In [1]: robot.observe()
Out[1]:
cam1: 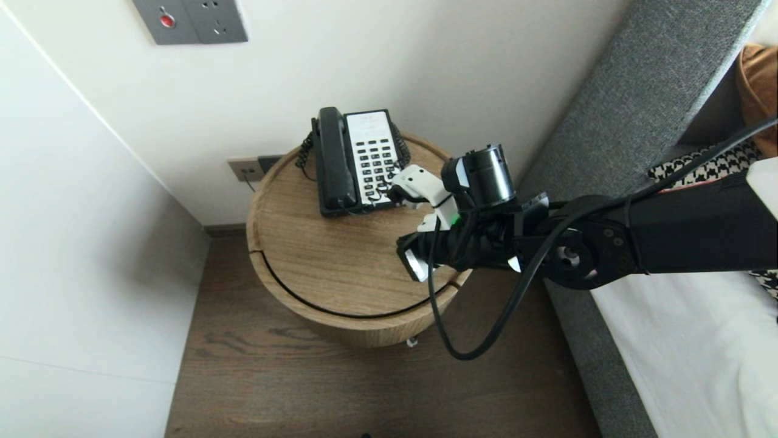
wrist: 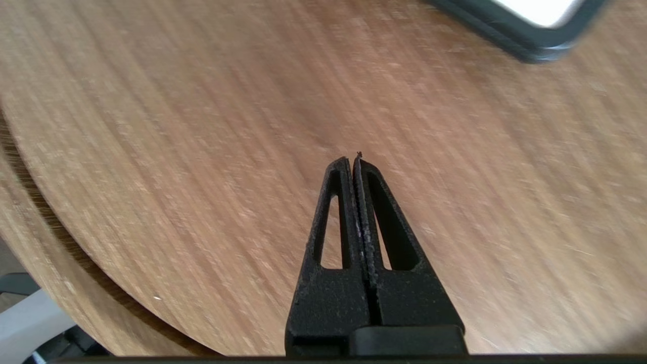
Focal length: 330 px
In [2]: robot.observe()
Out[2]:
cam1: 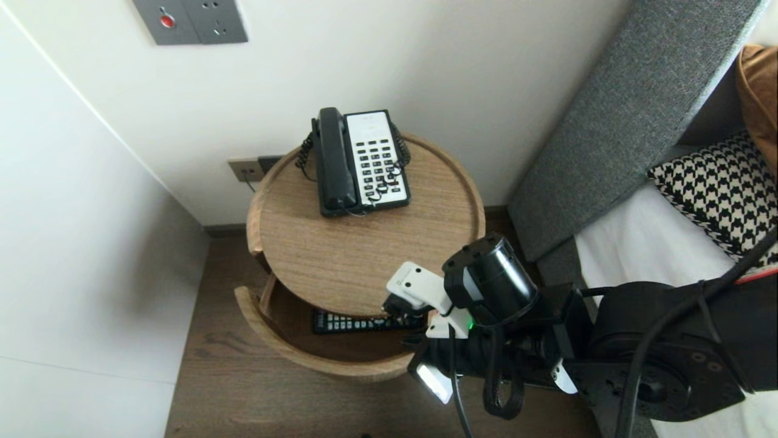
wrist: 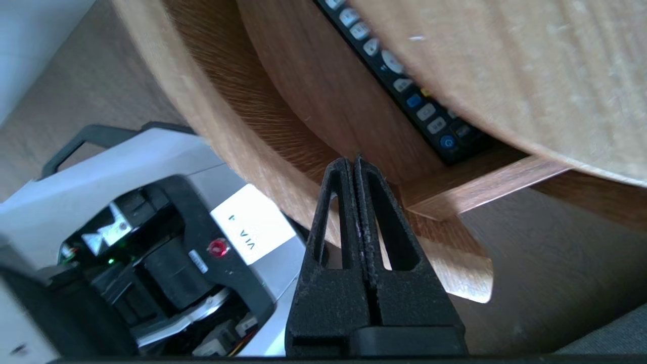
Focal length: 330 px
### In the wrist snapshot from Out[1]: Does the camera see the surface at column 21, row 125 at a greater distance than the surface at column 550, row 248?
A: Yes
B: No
A

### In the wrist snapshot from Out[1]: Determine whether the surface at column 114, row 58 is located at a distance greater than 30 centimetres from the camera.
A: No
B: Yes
A

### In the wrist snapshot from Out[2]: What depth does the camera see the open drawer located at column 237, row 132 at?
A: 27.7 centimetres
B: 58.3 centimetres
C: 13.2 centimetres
C

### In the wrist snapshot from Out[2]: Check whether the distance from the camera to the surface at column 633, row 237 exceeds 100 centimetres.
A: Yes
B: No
B

